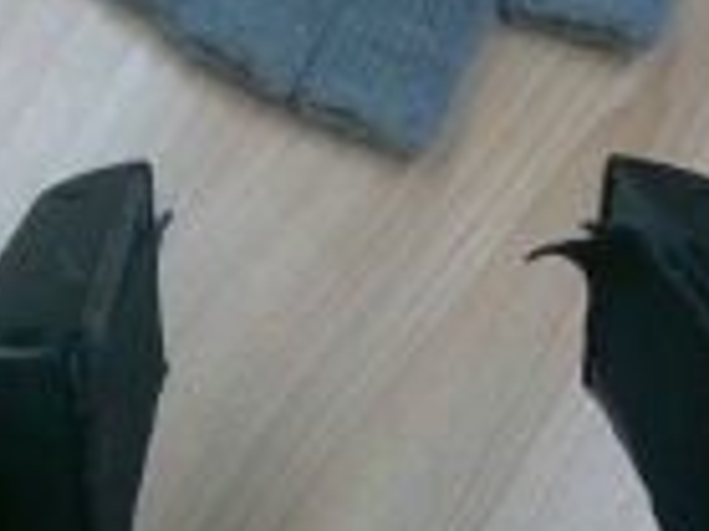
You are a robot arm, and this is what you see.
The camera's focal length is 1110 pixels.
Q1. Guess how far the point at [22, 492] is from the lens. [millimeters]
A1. around 78 millimeters

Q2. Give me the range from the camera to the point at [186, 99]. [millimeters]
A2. around 192 millimeters

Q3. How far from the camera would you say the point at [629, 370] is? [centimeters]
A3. around 10.2 centimeters

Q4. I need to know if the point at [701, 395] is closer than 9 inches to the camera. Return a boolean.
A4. true

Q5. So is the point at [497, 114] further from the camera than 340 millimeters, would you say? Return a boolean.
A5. false

